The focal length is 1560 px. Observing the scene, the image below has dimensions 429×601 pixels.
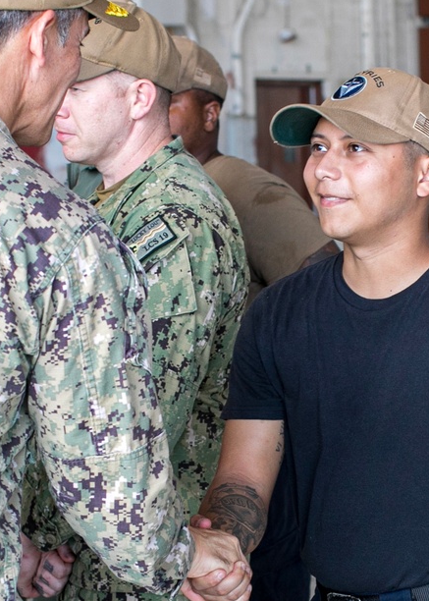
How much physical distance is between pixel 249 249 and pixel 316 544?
4.61 feet

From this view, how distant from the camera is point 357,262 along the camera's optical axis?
238cm

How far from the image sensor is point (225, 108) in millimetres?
15265

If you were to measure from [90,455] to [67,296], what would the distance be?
0.19 metres

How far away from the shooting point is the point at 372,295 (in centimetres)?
236

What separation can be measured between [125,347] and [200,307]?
75 centimetres

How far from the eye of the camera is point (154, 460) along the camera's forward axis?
1866 millimetres

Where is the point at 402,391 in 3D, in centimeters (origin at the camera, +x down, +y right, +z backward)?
(13, 27, -227)

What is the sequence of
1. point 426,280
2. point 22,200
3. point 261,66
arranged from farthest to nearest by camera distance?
1. point 261,66
2. point 426,280
3. point 22,200

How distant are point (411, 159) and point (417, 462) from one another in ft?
1.50

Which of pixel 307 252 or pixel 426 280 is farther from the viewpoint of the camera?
pixel 307 252

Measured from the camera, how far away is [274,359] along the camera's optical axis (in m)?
2.45

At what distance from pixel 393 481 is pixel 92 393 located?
65cm

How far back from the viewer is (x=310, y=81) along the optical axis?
16.3m

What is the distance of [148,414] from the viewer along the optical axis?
1.86 meters

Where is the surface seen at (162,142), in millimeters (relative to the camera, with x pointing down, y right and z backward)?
(-279, -93, -2775)

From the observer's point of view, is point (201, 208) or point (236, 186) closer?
point (201, 208)

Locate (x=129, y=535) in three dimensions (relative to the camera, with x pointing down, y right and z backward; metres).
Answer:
(0.28, -0.10, -1.86)

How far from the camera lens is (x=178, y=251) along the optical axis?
2.56m

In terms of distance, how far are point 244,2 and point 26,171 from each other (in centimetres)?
1393

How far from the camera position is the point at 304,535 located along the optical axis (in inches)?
95.2

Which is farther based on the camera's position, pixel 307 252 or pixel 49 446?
pixel 307 252

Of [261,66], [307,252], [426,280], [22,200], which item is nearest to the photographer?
[22,200]
